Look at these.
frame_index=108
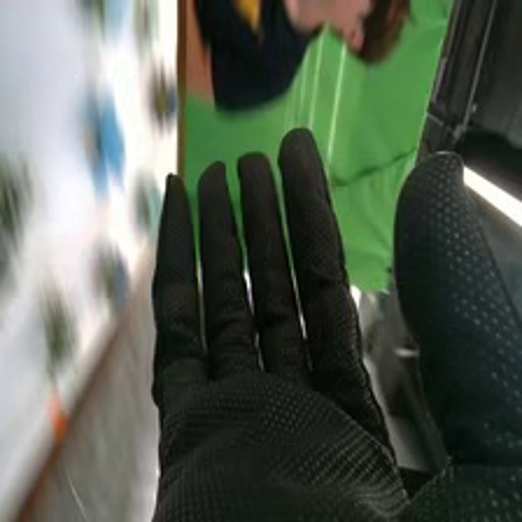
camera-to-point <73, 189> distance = 20.7 cm
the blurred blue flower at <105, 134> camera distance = 24.0 cm
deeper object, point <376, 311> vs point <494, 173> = point <376, 311>
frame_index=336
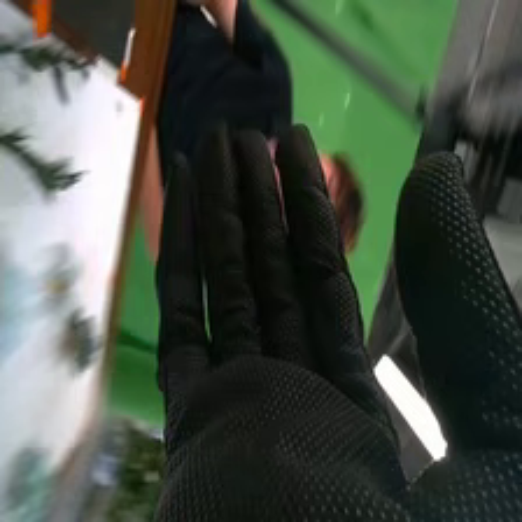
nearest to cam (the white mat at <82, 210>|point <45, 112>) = point <45, 112>
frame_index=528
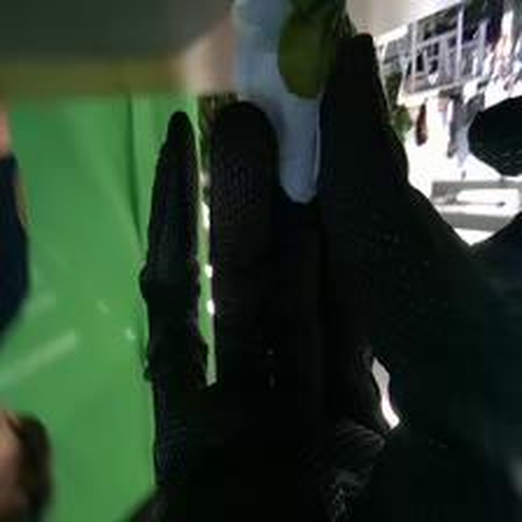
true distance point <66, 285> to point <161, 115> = 58.8 cm
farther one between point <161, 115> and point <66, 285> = point <161, 115>
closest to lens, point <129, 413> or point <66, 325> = point <66, 325>
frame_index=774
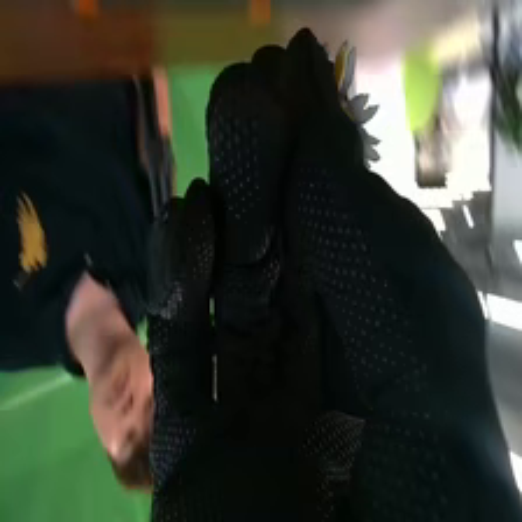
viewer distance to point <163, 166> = 34.8 cm
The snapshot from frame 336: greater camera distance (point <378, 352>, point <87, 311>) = point <378, 352>
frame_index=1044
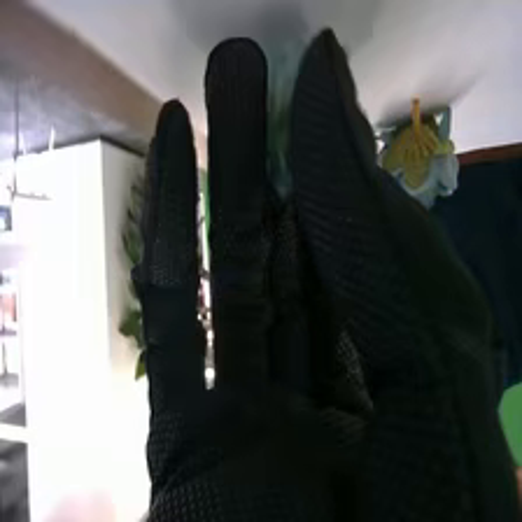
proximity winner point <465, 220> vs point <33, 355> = point <465, 220>
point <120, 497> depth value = 234.6 cm
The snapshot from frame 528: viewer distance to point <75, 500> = 111.2 cm
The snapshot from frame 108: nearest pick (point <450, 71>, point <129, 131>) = point <129, 131>
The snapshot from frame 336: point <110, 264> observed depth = 35.9 cm
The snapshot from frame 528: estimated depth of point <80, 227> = 106.5 cm
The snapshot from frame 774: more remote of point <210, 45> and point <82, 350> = point <82, 350>
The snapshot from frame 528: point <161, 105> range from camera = 127.3 cm
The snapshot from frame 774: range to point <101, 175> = 57.5 cm
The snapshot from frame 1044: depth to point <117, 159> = 232.8 cm
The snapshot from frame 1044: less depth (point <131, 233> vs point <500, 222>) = point <500, 222>
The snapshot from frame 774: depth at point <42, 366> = 60.5 cm
